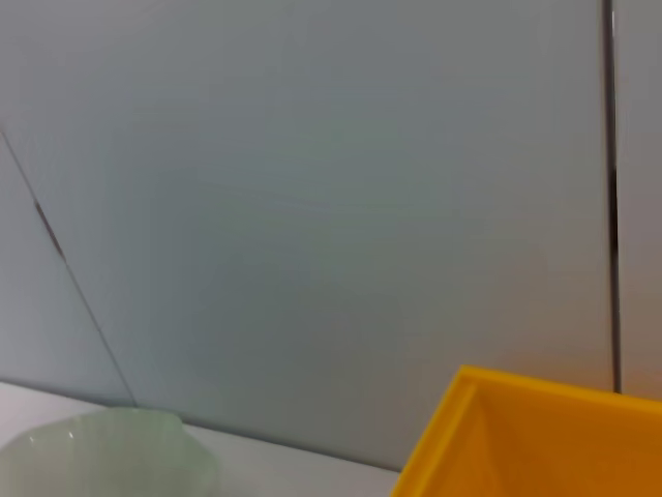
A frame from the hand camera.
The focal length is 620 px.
Estimate how far from the lens the fruit plate at x=103, y=456 is. Round it.
Answer:
47 cm.
between pixel x=628, y=400 and pixel x=273, y=226 which is further from camera
Answer:
Pixel x=273, y=226.
Pixel x=426, y=169 — depth? Round it.
Answer:
31 cm.
Find the depth of pixel x=336, y=368. Round it.
Answer:
41 cm.
Determine whether pixel x=91, y=232 is positioned farther from the camera than pixel x=175, y=61.
Answer:
Yes.
Please tell me the depth of pixel x=644, y=205 as seen from the camera. Round it.
Answer:
27 cm.
